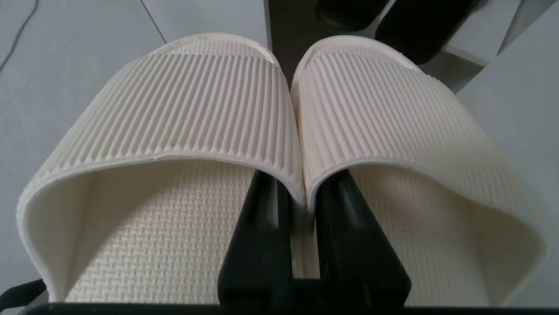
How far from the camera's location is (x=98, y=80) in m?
0.774

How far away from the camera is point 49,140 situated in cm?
73.1

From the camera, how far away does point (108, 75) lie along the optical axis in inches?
30.63
